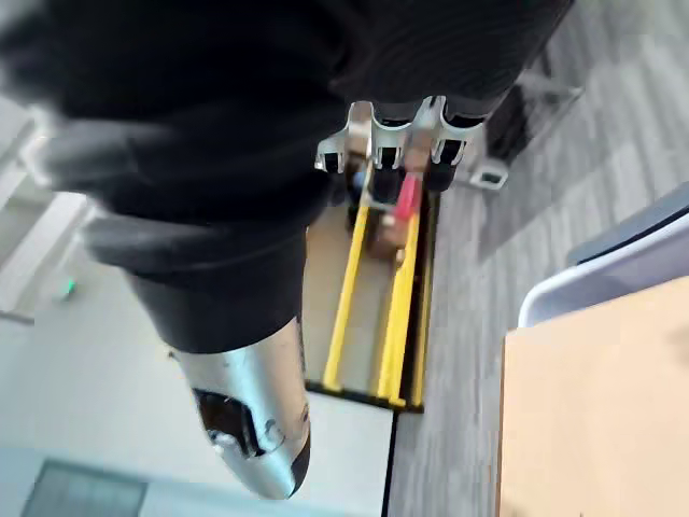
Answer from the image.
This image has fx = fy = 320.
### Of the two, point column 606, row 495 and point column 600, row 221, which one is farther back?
The more distant is point column 600, row 221.

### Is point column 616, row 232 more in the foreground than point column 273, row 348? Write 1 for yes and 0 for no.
0

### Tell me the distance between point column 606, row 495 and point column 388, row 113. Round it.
28 centimetres or so.

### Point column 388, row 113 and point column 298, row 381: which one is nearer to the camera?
Point column 298, row 381 is nearer the lens.

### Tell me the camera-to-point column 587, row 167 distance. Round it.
That's 108 centimetres.

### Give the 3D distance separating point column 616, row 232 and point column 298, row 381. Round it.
My estimate is 37 centimetres.

